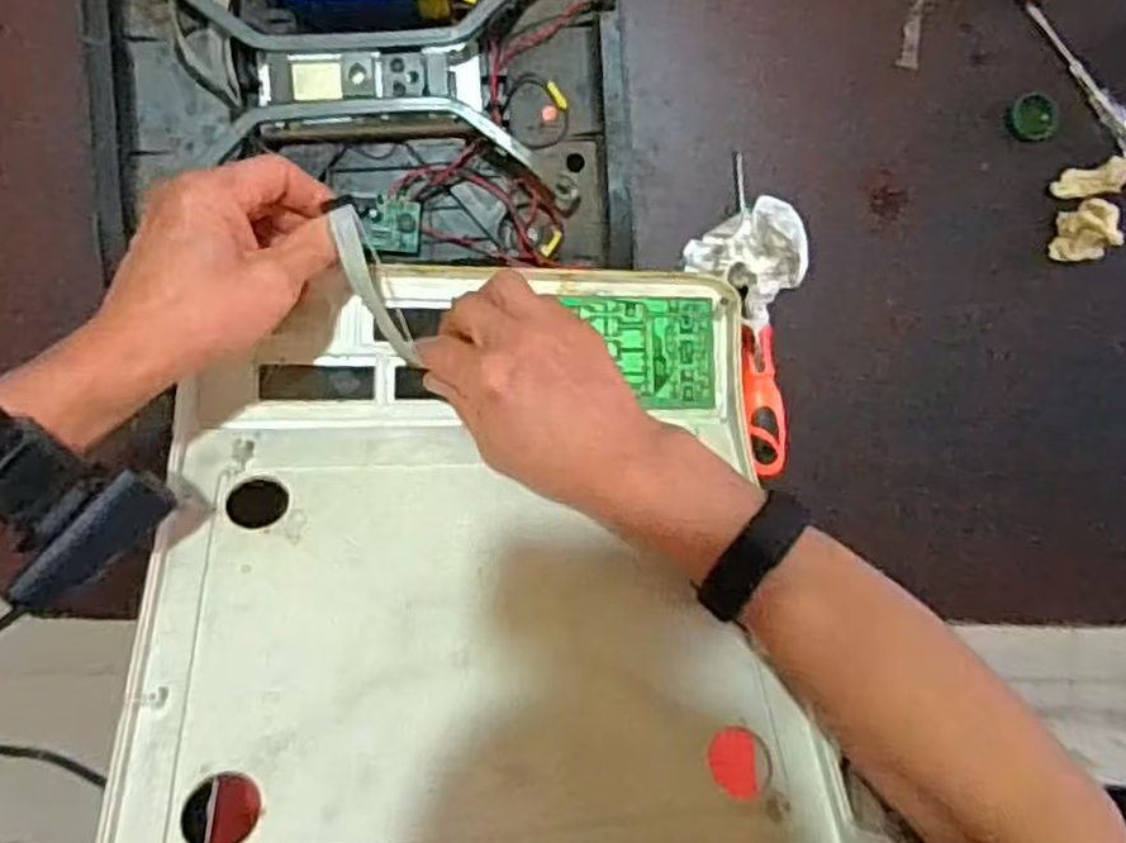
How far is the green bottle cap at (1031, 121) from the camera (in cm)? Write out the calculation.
Edge pixels: (1004, 118), (1058, 118)
True size ≈ 3.9 cm
Size in the image = 1058 - 1004 = 54 px
Focal length ≈ 880 px
Depth = focal length · true size / size in the image = 880 · 3.9 / 54 = 63.6 cm
